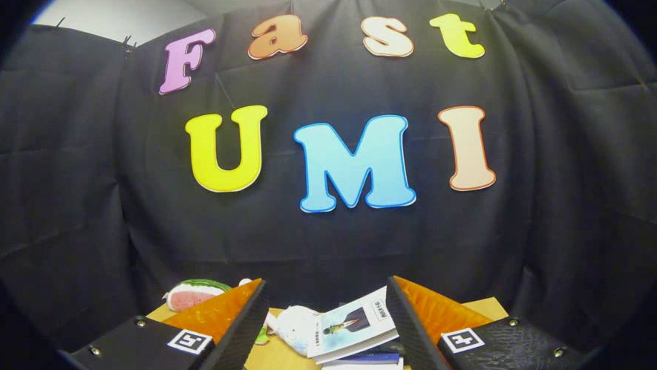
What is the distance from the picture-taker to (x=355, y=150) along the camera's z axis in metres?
0.75

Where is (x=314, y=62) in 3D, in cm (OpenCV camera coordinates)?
(-5.1, -49.8, 76.0)

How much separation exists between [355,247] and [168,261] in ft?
2.66

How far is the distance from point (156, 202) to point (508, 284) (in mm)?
1512

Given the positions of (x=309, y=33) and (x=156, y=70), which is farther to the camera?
(x=156, y=70)

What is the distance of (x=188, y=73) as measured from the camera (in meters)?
0.83

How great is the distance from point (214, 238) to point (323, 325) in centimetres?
56.4

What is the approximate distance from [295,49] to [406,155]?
59.8 cm

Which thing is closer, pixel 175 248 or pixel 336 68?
pixel 336 68

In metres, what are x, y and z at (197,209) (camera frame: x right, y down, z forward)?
(-0.498, 0.108, 0.832)

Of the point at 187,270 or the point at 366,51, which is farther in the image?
the point at 187,270

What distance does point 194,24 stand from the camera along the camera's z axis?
83.0 centimetres

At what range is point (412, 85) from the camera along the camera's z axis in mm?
721

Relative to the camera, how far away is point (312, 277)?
0.78 metres

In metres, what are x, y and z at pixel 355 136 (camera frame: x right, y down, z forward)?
(0.086, -0.176, 0.752)

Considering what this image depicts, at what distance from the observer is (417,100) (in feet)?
2.37

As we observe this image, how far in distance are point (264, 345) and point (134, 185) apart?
0.96 m

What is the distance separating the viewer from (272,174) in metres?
0.79

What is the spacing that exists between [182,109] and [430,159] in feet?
3.19

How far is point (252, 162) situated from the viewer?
800 mm

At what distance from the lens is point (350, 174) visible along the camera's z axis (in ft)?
2.49
